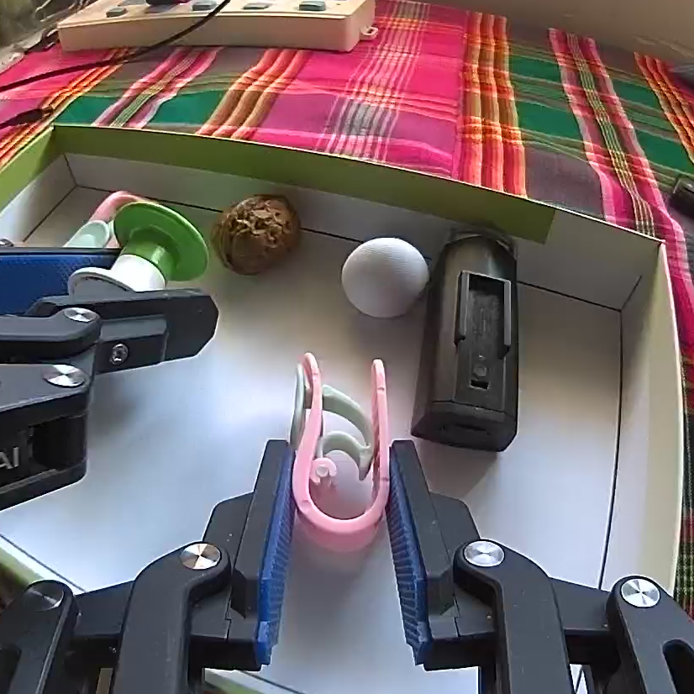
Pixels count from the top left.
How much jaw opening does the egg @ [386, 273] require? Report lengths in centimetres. I'd put it at 2.3 centimetres.
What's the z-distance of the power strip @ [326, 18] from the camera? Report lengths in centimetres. Maybe 28.3 centimetres.
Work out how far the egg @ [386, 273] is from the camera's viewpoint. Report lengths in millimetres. The depth is 146 millimetres.
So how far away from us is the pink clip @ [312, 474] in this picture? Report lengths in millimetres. The camera is 111 millimetres from the pink clip @ [312, 474].
